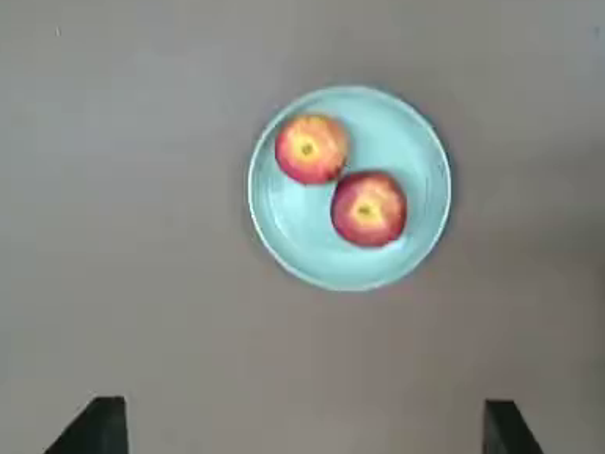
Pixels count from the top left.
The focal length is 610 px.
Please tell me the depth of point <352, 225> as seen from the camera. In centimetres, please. 56 cm
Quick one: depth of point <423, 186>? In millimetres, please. 601 mm
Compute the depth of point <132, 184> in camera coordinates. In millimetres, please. 646 mm
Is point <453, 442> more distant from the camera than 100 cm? no
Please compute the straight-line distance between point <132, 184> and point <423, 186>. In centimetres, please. 30 cm
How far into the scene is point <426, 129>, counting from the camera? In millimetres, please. 582 mm
